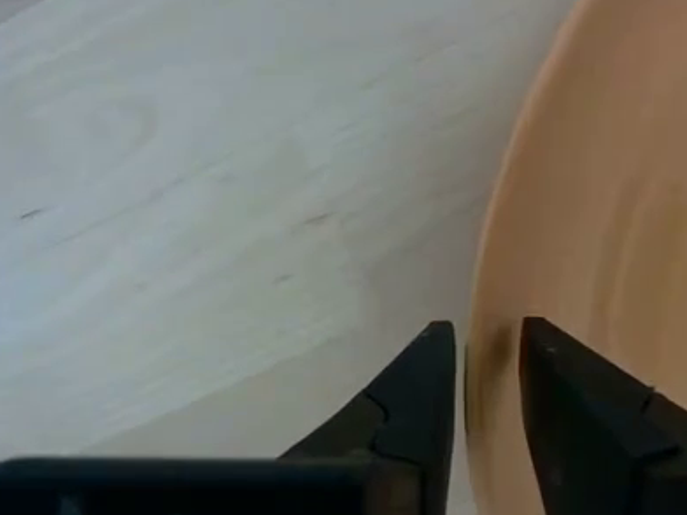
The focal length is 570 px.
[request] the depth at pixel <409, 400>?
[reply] 7.1 cm
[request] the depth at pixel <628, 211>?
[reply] 11.3 cm
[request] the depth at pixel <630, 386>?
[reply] 6.9 cm
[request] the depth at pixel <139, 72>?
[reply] 12.8 cm
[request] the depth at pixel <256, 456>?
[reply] 14.1 cm
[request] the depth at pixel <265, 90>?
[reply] 12.4 cm
